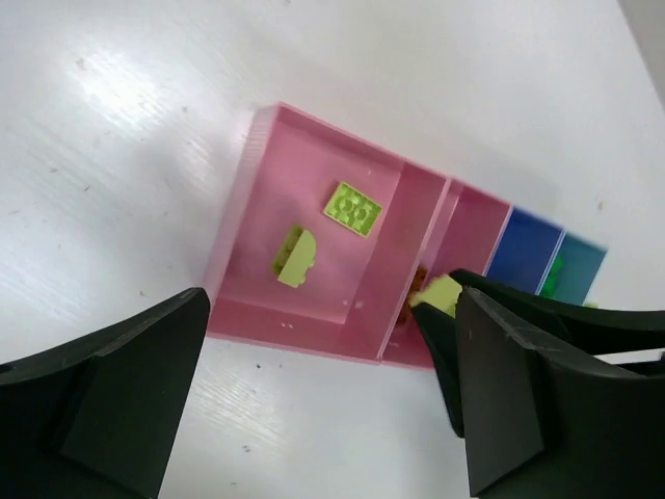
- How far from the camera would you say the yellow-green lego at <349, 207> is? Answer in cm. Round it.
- 35 cm or so.
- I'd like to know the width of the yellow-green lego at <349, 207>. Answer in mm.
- I'd put it at 31 mm.
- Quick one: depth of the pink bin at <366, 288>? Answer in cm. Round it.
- 39 cm or so.
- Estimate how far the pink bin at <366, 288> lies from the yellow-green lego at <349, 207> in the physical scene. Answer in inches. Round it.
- roughly 3 in
